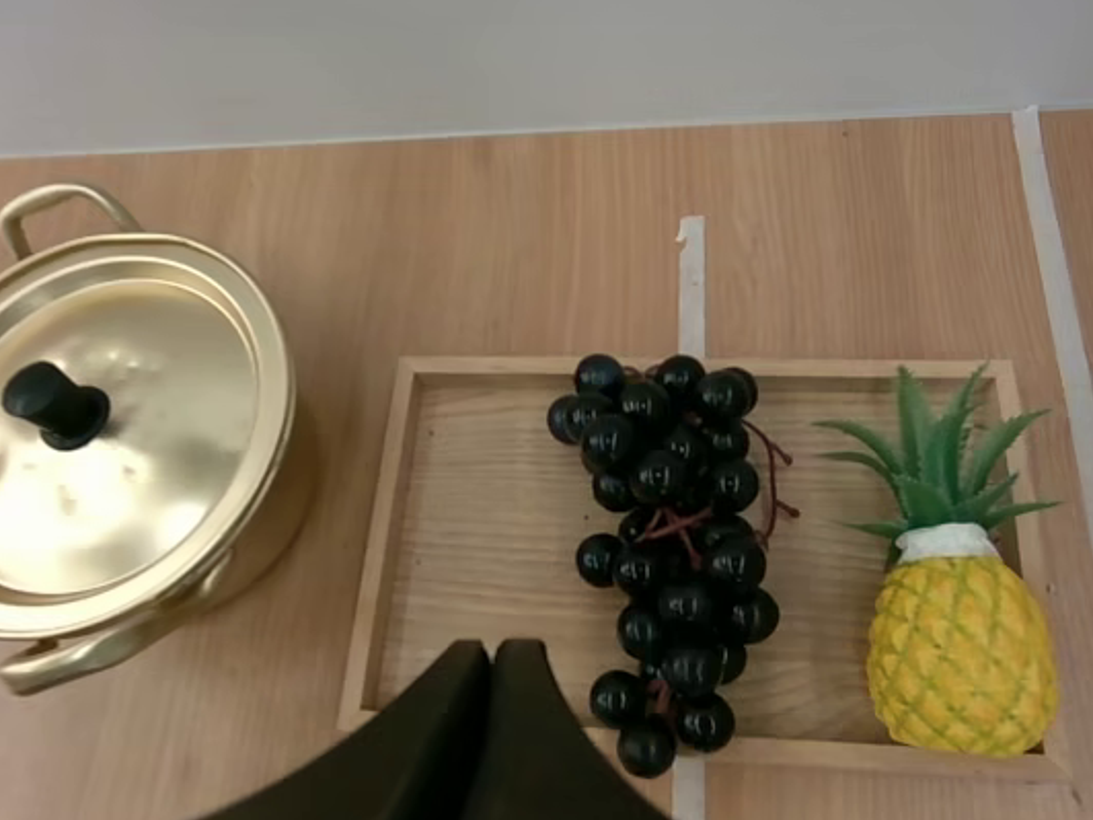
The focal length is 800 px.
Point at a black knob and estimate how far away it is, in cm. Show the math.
Position in the image: (70, 410)
Edges: (41, 429), (69, 379)
Span in the image = √((69 − 41)² + (429 − 379)²) = 57 px
Real span ≈ 2.1 cm
Depth = focal length × real span / span in the image = 800 × 2.1 / 57 = 29.5 cm
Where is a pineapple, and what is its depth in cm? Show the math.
Position in the image: (960, 664)
Edges: (928, 405), (959, 751)
Span in the image = √((959 − 928)² + (751 − 405)²) = 347 px
Real span ≈ 11.5 cm
Depth = focal length × real span / span in the image = 800 × 11.5 / 347 = 26.5 cm
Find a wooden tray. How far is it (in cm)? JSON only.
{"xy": [485, 510], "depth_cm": 34.2}
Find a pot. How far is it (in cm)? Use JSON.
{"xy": [120, 444], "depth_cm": 29.7}
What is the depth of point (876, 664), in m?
0.27
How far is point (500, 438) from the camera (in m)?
0.35
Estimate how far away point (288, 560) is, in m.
0.35
